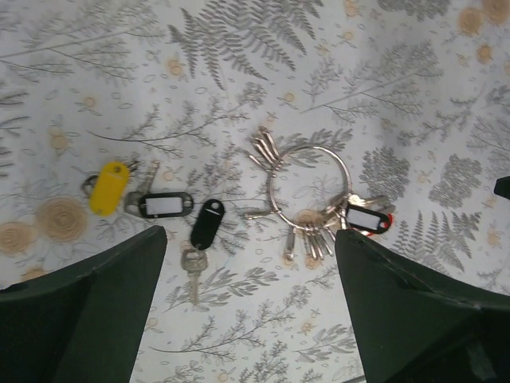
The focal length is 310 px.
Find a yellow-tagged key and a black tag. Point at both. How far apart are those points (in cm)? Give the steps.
Yellow-tagged key: at (114, 175), depth ≈ 26.4 cm
Black tag: at (208, 223), depth ≈ 28.6 cm
Offset across the image ≈ 8.8 cm
Depth offset = 28.6 - 26.4 = 2.2 cm
Total distance = sqrt(offset across the image^2 + depth offset^2) = sqrt(8.8^2 + 2.2^2) = 9.1 cm
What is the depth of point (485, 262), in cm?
36.0
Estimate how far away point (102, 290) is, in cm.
8.8
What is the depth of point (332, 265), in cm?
31.8
